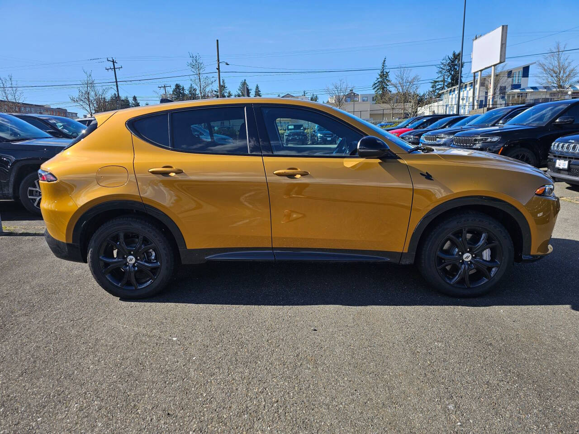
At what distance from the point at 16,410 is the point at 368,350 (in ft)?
7.12

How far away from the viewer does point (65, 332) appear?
2.94 m

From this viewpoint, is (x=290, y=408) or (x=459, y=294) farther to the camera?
(x=459, y=294)

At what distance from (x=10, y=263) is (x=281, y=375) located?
3.88 m

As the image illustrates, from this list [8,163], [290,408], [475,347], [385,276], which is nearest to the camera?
[290,408]

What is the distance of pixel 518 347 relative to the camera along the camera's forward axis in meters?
2.64

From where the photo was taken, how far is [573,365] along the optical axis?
244 cm

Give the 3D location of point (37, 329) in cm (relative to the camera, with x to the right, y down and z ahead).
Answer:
(-201, 90, 298)

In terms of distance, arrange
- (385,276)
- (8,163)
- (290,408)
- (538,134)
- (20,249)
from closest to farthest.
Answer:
(290,408)
(385,276)
(20,249)
(8,163)
(538,134)

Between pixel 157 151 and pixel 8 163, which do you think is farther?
pixel 8 163

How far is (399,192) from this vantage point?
3.14m

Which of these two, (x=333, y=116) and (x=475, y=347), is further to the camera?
(x=333, y=116)

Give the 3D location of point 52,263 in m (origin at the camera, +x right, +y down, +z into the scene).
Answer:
(-2.81, 0.55, 4.43)

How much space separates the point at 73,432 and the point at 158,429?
0.44 m

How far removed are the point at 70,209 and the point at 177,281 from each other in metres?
1.21

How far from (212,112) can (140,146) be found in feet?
2.29

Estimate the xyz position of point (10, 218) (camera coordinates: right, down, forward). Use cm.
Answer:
(-488, 3, 655)

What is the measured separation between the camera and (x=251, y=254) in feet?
10.9

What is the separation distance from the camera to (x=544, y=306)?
3.19 m

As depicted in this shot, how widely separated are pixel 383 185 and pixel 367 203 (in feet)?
0.67

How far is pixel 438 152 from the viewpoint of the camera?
349 cm

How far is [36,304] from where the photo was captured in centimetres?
341

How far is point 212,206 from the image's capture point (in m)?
3.22
